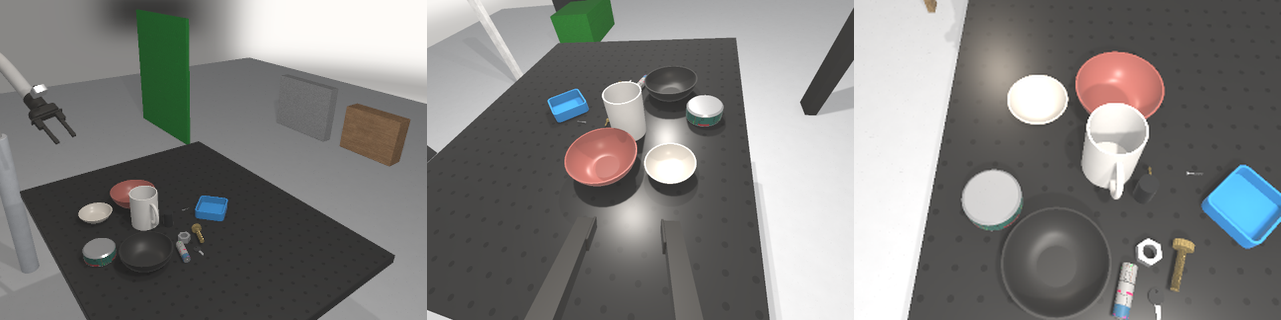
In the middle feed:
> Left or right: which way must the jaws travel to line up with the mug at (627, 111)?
left
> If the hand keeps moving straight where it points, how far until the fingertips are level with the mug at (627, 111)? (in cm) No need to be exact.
30
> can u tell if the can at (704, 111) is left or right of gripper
right
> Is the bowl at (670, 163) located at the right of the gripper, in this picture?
yes
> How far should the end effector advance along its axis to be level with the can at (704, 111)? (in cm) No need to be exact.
36
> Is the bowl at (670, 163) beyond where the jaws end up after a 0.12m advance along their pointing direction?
yes
